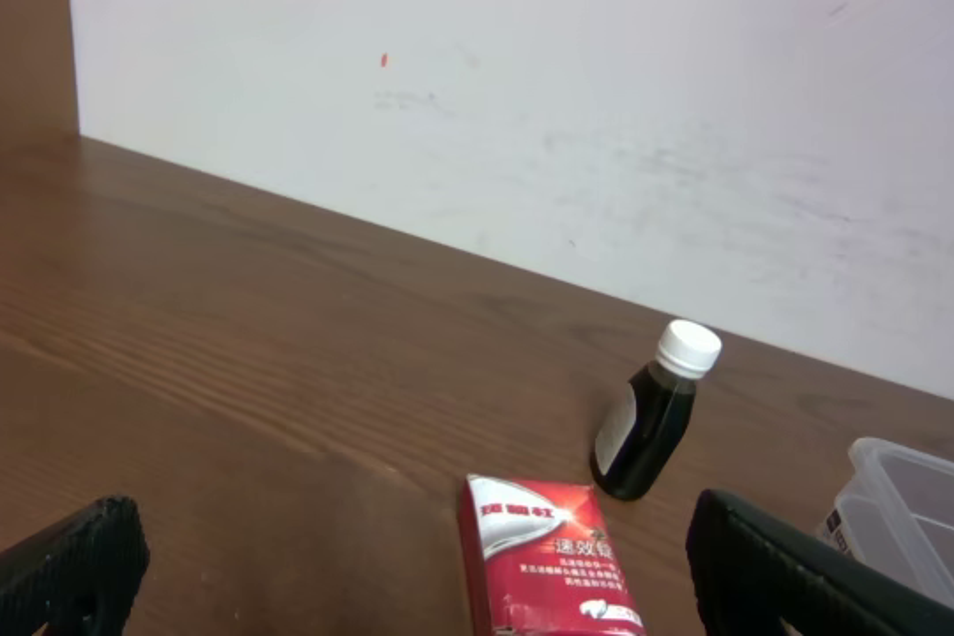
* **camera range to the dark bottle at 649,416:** 12.9 inches
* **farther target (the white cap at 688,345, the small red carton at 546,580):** the white cap
